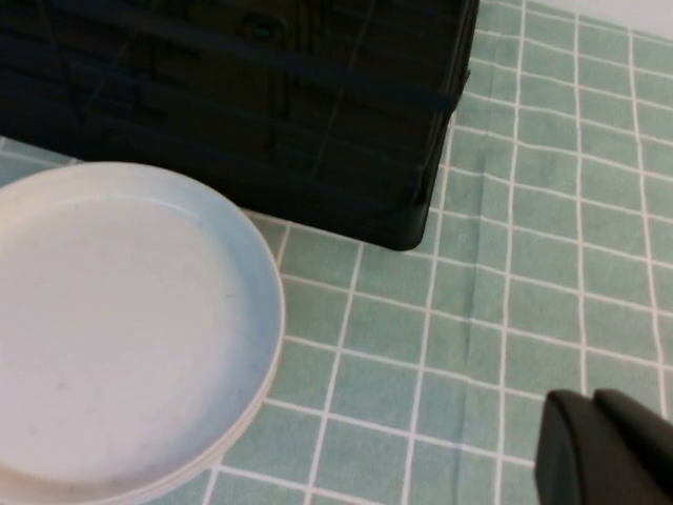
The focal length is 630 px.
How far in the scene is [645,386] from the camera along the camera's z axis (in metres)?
0.389

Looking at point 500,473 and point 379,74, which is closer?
point 500,473

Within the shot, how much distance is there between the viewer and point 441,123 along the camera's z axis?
43.9cm

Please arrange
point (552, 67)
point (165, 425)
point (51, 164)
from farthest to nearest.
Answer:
point (552, 67), point (51, 164), point (165, 425)

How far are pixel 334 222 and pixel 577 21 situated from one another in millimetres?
339

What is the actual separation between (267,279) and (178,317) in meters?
0.054

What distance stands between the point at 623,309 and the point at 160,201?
11.90 inches

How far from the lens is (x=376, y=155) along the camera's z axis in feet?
1.440

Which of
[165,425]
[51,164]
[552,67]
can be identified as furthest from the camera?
[552,67]

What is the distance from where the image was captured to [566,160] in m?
0.487

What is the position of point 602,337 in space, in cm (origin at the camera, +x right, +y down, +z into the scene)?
(17.2, 4.9, 40.4)

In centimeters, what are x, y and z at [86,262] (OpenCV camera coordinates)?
(-13.4, 0.2, 35.6)

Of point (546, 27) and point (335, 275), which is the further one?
point (546, 27)

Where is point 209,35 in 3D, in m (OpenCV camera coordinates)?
(-0.059, -0.113, 0.320)

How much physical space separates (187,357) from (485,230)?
0.717 ft

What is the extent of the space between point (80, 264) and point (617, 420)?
1.031 feet

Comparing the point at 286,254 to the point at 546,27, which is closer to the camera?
the point at 286,254

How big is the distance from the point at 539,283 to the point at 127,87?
30.8cm

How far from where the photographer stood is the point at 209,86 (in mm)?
454

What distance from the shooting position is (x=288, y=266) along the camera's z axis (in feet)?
1.302

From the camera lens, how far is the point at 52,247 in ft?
1.170

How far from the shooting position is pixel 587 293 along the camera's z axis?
0.421 meters

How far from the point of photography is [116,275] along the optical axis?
0.356 metres
